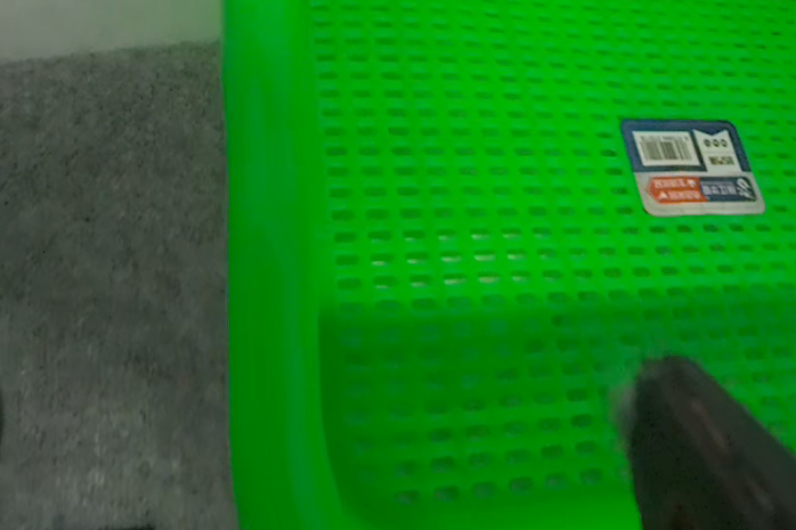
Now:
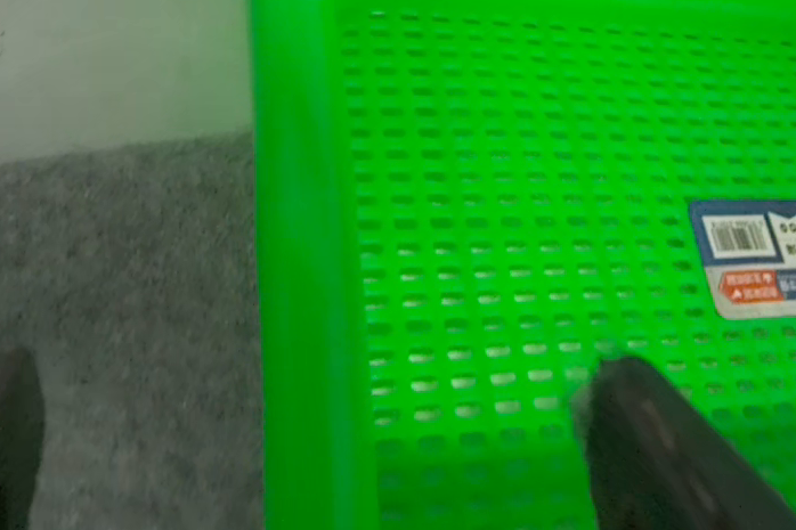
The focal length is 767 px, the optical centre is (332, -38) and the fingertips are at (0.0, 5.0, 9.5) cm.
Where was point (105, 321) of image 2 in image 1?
[105, 174]
